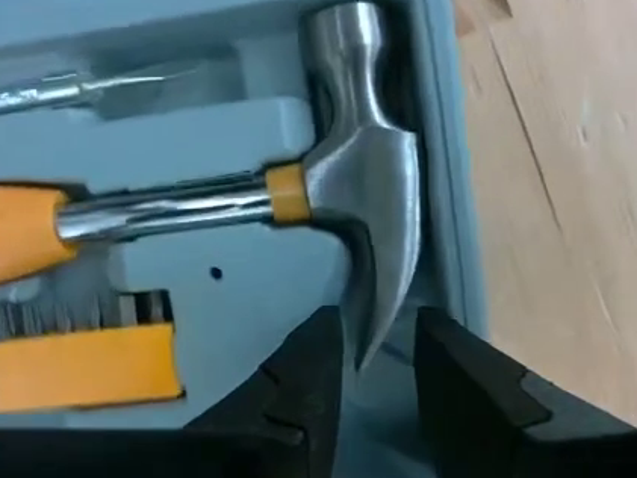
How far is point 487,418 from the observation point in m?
0.067

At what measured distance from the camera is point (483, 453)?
68 mm

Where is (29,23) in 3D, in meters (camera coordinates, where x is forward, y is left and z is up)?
(0.115, 0.065, 0.048)

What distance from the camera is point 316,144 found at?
11.6 cm

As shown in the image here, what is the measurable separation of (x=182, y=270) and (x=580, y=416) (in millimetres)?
85

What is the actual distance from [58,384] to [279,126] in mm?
79

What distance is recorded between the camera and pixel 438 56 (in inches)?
4.21

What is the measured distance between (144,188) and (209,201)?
0.016m

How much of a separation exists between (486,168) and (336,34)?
4.8cm

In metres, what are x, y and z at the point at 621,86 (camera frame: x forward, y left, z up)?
(0.116, -0.073, 0.037)

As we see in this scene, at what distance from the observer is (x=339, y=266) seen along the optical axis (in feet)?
0.361

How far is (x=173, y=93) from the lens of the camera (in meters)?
0.123

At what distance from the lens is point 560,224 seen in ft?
0.393

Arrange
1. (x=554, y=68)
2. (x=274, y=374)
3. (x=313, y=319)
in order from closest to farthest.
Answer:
1. (x=274, y=374)
2. (x=313, y=319)
3. (x=554, y=68)

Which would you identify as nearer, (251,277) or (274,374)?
(274,374)

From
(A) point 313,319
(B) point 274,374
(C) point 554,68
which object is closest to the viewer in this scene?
(B) point 274,374

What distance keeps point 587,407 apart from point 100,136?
110 mm

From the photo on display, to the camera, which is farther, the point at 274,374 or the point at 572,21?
the point at 572,21

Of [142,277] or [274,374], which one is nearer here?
[274,374]

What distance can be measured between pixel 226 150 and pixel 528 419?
0.081 m

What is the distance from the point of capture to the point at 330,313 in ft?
0.328

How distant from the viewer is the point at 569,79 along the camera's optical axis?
0.384 feet

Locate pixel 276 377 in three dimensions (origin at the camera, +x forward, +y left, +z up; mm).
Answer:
(72, 6, -20)
